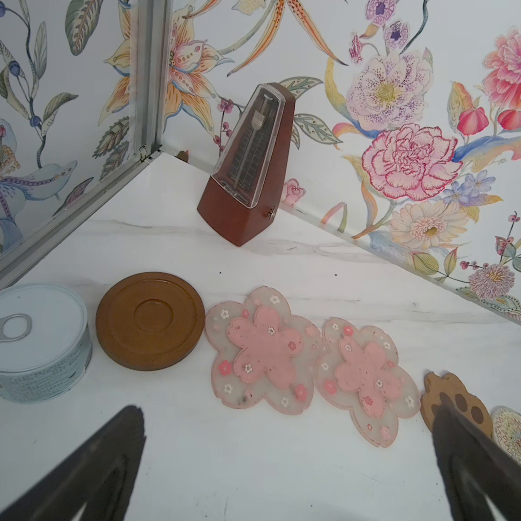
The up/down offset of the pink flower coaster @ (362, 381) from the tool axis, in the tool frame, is 9 in down.
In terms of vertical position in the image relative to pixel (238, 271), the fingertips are further down.
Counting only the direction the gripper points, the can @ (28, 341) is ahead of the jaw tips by 5 in.
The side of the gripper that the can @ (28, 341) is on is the left.
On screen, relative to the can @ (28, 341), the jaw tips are lower.
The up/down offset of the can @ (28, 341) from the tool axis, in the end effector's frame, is 3 in down.
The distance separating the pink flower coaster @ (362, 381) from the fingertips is 13 in.
